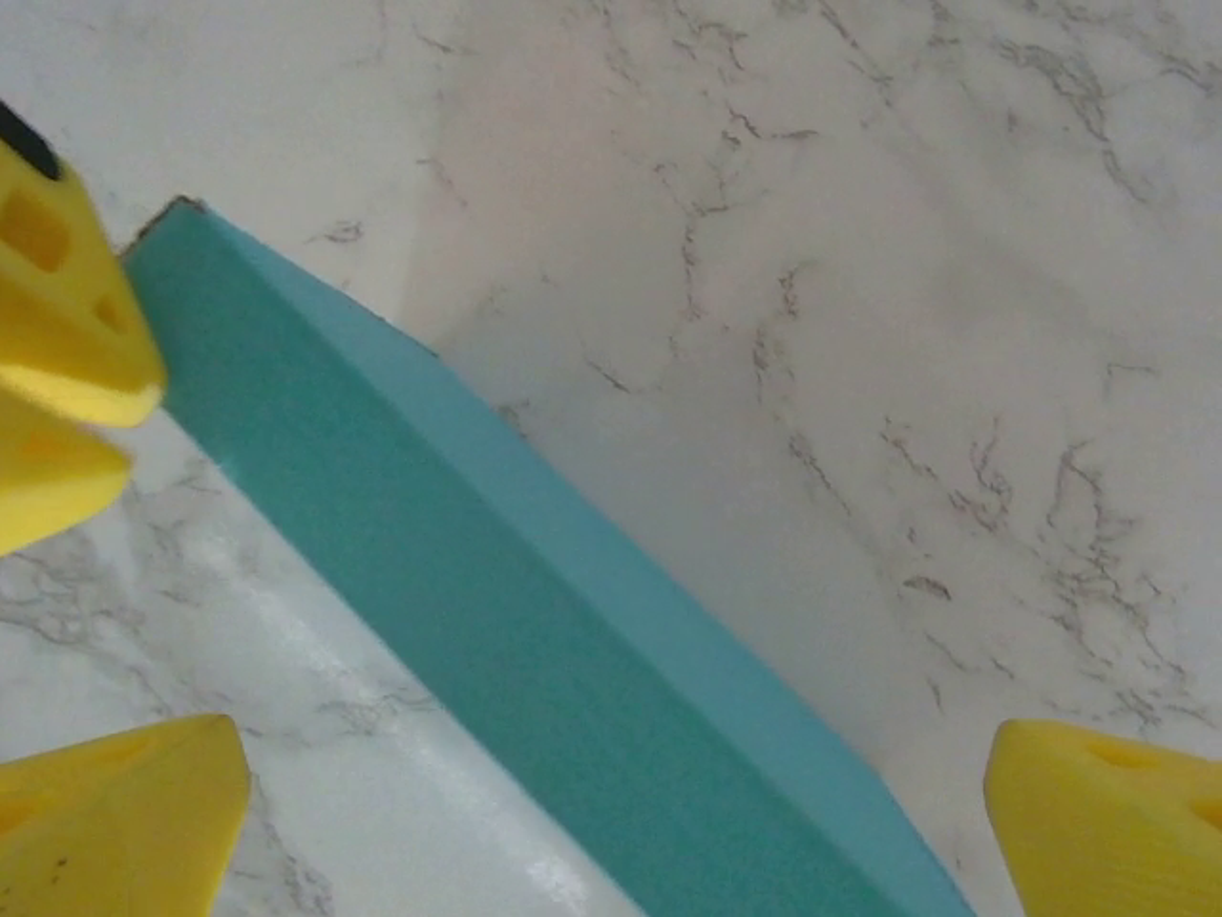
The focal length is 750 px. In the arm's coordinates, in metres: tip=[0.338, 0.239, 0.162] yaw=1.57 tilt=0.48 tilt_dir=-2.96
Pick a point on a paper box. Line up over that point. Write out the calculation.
Paper box: pixel (556, 652)
Where the gripper would land: (632, 697)
Error right in the image ≈ -0.012 m
Error up in the image ≈ 0.006 m
Image right, in the arm's axes = (cos(yaw), sin(yaw)) = (cos(1.57), sin(1.57)) = (0.001, 1.000)
Image up, in the arm's axes = (-sin(yaw), cos(yaw)) = (-1.000, 0.001)
Move = error right × image right + error up × image up = -0.012 × (0.001, 1.000) + 0.006 × (-1.000, 0.001) = (-0.006, -0.012) m
Target = tip + move = (0.338, 0.239) + (-0.006, -0.012) = (0.332, 0.227) m
Distance to move = √((-0.006)² + (-0.012)²) = 0.013 m
Lined up before moving (within 0.02 m)? 0.013 < 0.02, so yes
